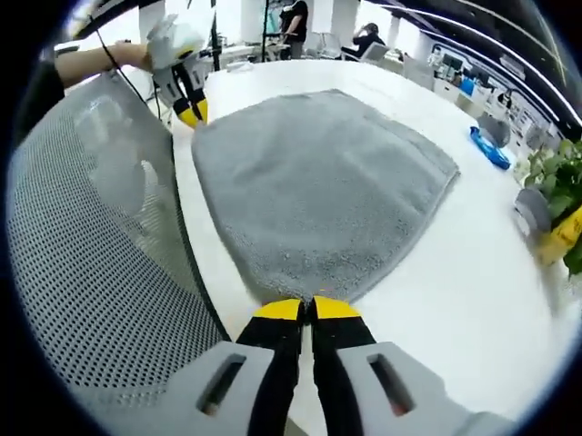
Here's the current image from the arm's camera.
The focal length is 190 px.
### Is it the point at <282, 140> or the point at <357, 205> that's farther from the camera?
The point at <282, 140> is deeper.

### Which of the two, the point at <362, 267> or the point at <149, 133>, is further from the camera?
The point at <149, 133> is further away.

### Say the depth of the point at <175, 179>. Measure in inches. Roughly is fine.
Depth: 9in.

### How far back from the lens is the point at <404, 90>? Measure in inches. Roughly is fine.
Its depth is about 22in.

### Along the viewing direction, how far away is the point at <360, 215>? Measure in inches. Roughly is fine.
7in or so.

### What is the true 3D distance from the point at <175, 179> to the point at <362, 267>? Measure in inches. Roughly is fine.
approx 10in

